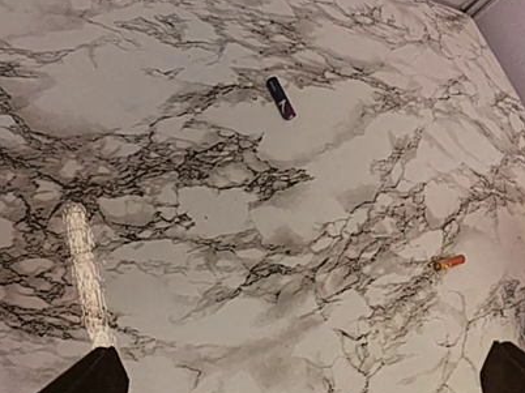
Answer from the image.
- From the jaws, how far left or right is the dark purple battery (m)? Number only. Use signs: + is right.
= -0.014
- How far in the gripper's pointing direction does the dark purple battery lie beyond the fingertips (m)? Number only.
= 0.317
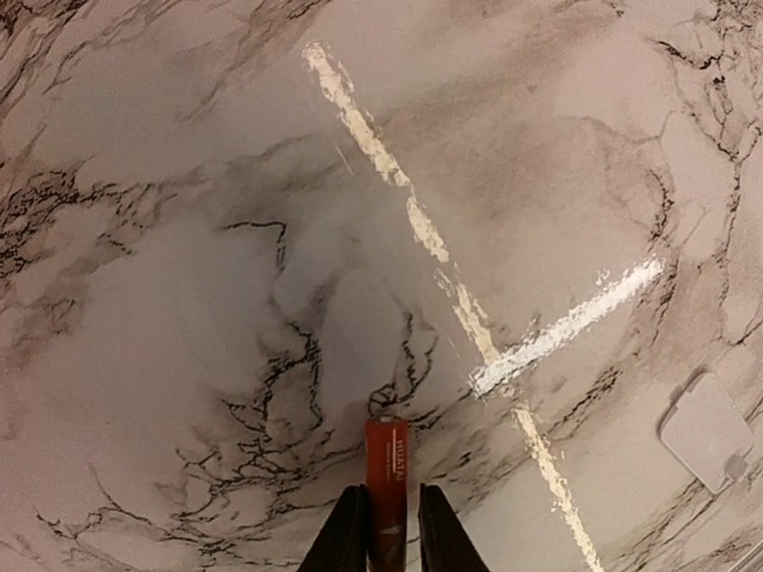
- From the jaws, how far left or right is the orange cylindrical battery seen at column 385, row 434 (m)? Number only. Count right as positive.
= -0.002
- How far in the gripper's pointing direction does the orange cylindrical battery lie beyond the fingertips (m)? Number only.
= 0.005
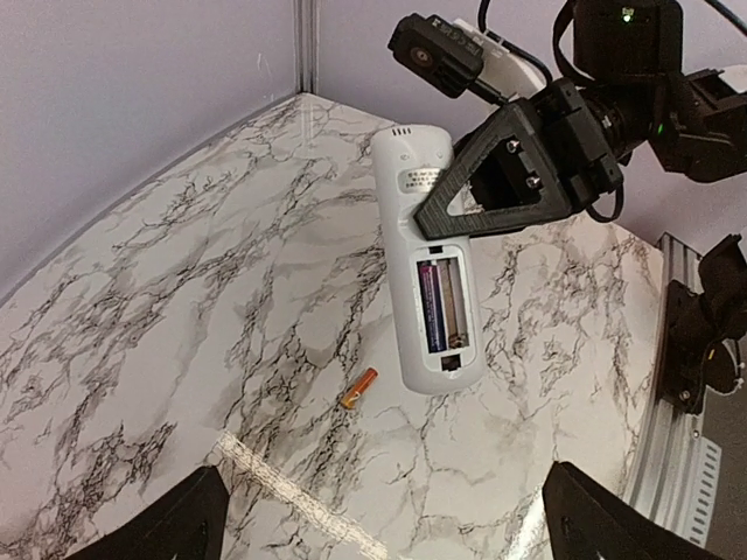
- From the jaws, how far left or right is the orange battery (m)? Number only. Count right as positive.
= -0.016
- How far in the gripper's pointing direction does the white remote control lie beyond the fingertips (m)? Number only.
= 0.115
